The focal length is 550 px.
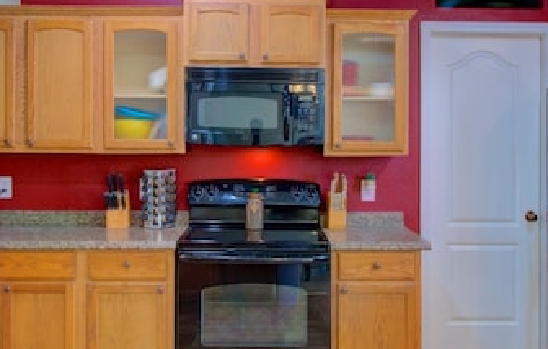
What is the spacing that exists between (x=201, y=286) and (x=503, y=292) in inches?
79.5

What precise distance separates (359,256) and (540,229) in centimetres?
146

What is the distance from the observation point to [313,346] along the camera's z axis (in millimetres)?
2804

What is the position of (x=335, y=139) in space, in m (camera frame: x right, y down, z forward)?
(0.32, -0.20, 3.09)

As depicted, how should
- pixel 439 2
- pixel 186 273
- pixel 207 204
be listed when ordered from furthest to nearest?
1. pixel 439 2
2. pixel 207 204
3. pixel 186 273

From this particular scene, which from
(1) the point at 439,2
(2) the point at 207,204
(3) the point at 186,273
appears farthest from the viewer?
(1) the point at 439,2

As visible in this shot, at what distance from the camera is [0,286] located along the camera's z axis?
2608 millimetres

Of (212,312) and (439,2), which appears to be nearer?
(212,312)

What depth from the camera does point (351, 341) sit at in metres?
2.88

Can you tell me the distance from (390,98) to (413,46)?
0.54 metres

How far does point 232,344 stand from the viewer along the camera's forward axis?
9.03ft

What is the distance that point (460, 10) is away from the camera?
3.51 meters

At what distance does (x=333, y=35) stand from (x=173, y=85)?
3.00 feet

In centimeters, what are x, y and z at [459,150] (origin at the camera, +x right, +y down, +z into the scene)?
(112, -16, 362)

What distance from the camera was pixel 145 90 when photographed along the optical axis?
2.95 m

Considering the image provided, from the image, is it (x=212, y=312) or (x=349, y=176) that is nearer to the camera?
(x=212, y=312)

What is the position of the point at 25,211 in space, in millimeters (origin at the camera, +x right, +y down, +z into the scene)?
(-1478, 223, 3140)

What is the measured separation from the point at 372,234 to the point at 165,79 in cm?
140

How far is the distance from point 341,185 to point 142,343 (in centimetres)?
141

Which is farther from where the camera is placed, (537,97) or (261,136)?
(537,97)

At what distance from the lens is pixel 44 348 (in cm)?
267

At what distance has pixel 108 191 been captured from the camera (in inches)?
122

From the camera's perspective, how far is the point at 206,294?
272 cm
